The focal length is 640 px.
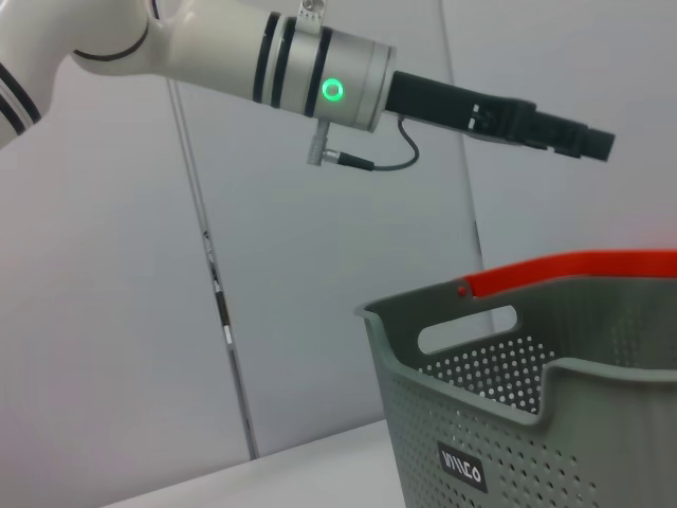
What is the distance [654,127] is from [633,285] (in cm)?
14.4

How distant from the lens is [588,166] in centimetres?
66.4

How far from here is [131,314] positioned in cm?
75.7

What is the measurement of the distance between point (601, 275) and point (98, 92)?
1.881 feet

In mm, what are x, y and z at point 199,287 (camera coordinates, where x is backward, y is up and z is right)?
(-775, -37, -176)

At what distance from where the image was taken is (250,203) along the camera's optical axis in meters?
0.785

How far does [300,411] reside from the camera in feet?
2.673

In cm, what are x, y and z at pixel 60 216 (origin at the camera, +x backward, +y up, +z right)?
(-73.0, 4.5, -32.1)

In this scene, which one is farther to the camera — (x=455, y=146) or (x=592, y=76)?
(x=455, y=146)

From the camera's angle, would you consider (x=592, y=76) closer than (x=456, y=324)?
Yes

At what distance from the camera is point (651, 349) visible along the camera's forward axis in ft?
1.895

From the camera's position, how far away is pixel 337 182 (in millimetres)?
813

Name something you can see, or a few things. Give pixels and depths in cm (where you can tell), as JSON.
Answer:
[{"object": "lit green ring", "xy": [332, 90]}, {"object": "white forearm", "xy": [212, 59], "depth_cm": 40.0}]

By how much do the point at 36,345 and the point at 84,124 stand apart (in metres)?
0.256

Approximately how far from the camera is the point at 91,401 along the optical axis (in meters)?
0.750

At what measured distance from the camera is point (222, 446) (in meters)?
0.790

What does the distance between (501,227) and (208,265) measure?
14.56 inches

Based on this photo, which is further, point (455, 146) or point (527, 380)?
point (455, 146)
